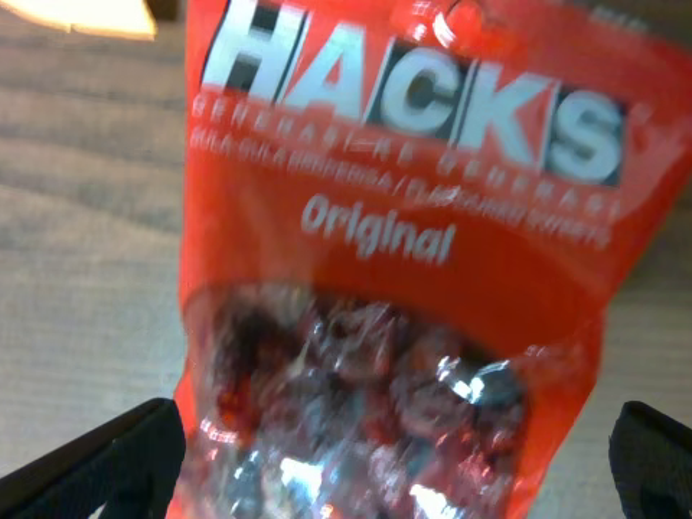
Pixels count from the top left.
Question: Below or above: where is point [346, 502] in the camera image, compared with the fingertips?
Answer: Below.

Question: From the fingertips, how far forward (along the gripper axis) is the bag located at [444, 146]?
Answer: Roughly 0.9 in.

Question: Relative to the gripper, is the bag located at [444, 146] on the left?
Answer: No

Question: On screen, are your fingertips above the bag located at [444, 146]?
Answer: No.

